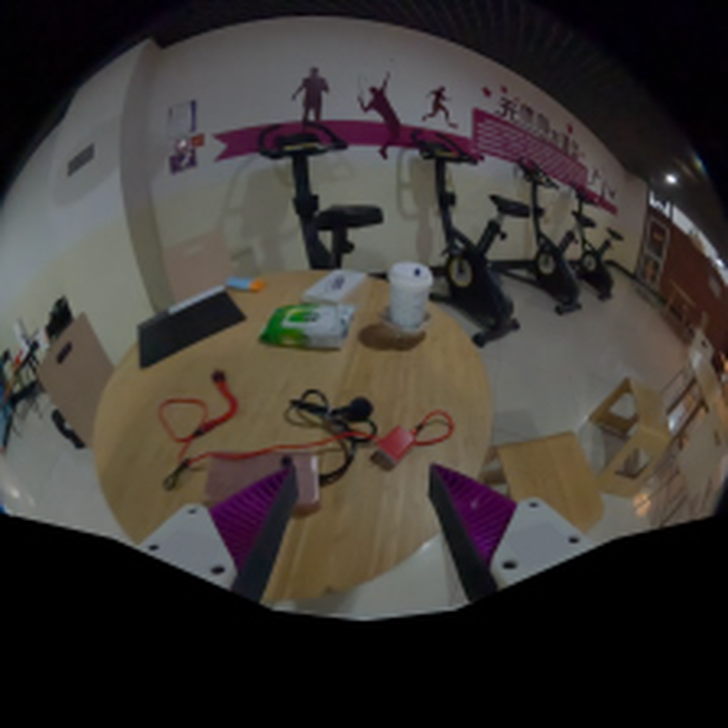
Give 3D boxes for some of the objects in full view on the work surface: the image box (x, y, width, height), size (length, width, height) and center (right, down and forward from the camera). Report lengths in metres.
1. red charger: [370, 426, 46, 42], [0.060, 0.041, 0.029], [0.044, 0.124, 0.404] m

